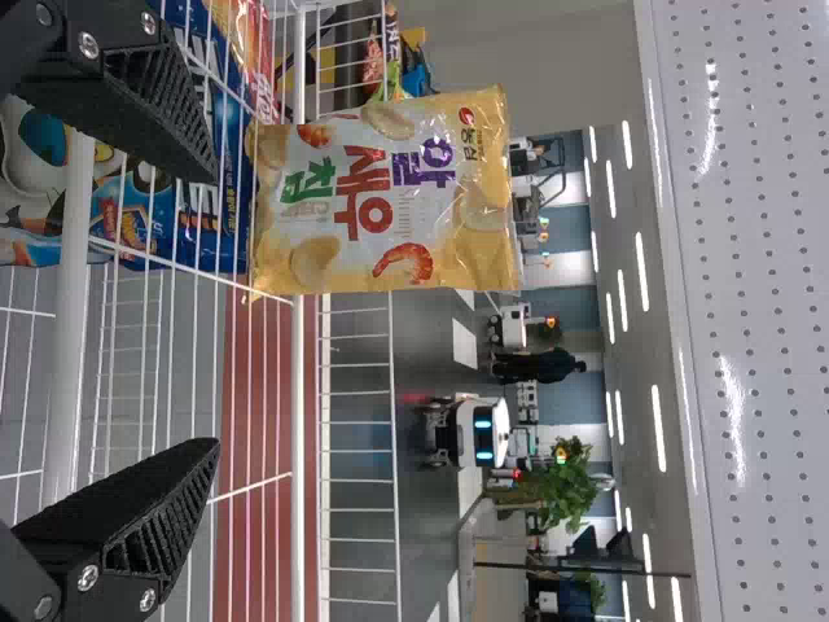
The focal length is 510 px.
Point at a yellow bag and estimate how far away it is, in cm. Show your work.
Position in the image: (390, 193)
Endpoints: (258, 209), (511, 187)
Size in the image = √((511 - 258)² + (209 - 187)²) = 254 px
True size ≈ 21.8 cm
Distance = focal length × true size / size in the image = 510 × 21.8 / 254 = 43.8 cm
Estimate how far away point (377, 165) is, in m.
0.418
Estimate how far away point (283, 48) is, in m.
0.546
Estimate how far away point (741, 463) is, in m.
0.394
